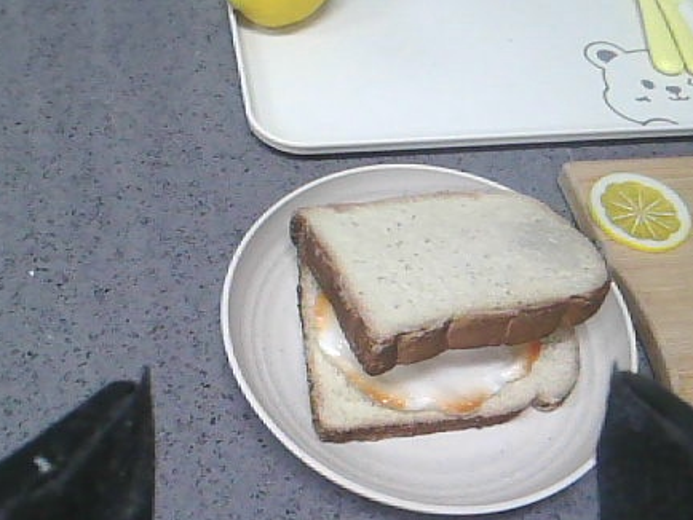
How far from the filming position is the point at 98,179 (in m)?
0.439

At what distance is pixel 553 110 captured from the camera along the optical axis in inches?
20.57

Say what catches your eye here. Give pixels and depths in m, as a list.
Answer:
- white tray [500, 56]: 0.557 m
- bread [444, 271]: 0.356 m
- sandwich [455, 377]: 0.355 m
- round white plate [273, 359]: 0.372 m

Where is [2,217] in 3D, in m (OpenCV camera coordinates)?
(-0.178, -0.022, 0.414)

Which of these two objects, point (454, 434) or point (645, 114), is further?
point (645, 114)

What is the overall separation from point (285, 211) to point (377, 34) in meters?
0.207

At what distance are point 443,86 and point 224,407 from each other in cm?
27.5

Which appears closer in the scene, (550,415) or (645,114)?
(550,415)

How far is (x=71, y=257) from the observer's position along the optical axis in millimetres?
402

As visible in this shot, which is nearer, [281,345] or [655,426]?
[655,426]

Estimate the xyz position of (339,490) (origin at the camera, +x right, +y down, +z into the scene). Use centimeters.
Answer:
(-0.3, 9.9, 34.0)

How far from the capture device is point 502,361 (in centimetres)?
36.5

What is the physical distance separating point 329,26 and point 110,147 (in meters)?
0.187

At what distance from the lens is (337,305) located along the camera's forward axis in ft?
1.140

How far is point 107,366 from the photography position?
365 millimetres

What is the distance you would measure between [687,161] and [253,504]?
33.8 centimetres

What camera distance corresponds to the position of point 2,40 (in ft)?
1.661

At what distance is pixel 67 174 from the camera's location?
438mm
